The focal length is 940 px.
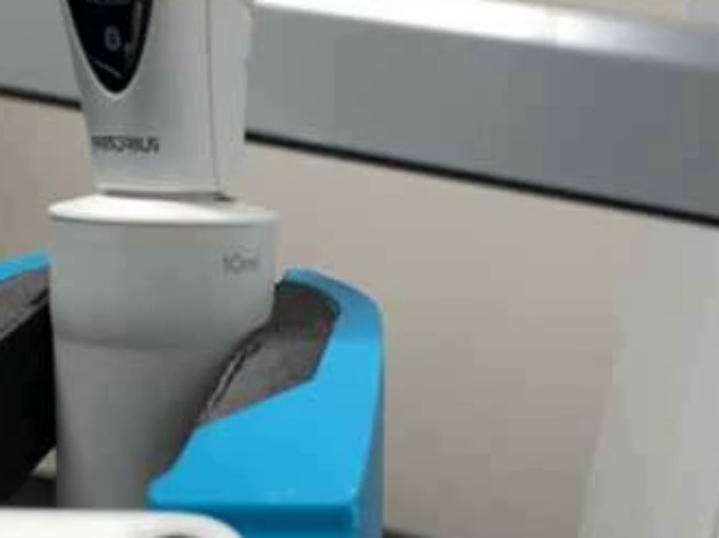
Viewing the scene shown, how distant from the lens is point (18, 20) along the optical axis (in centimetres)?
29.8

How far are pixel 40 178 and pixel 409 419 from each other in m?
0.512

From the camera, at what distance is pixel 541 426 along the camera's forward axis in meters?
0.860

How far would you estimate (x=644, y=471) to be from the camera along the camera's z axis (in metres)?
0.448

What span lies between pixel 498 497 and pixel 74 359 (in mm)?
800

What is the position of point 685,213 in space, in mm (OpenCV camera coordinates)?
(83, -14, 233)

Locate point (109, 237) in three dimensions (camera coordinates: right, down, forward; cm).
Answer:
(-2.7, -0.4, 11.0)

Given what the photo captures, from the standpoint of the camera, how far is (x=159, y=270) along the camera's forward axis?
11.0 cm

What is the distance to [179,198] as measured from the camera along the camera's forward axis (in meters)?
0.117

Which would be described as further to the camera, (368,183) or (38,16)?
(368,183)

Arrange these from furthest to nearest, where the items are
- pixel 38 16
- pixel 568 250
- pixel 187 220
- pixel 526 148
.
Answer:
pixel 568 250 > pixel 38 16 > pixel 526 148 > pixel 187 220

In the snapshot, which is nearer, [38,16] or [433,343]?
[38,16]

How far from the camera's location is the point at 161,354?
0.113m

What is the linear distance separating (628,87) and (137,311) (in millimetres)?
164

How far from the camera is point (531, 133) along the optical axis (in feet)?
0.797

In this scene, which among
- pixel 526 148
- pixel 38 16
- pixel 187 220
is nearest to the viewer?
pixel 187 220

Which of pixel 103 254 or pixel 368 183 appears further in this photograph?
pixel 368 183

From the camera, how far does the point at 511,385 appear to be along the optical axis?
86.8cm

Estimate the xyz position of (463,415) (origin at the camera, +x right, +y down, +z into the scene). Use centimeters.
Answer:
(9.7, 13.7, 88.6)

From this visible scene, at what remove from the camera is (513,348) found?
0.864 metres

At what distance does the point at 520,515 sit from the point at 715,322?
0.535m

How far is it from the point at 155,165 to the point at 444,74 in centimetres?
14.8

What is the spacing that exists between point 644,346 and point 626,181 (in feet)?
0.902
